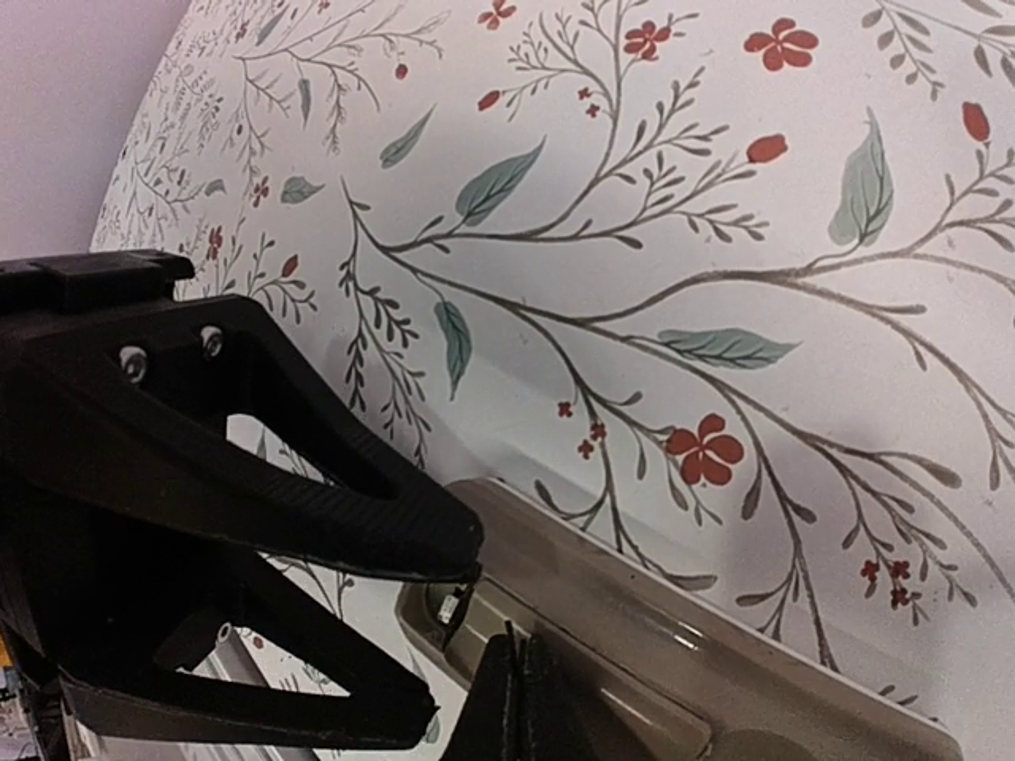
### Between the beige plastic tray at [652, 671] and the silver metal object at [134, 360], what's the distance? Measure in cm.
10.6 cm

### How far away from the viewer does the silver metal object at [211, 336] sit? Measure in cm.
9.6 cm

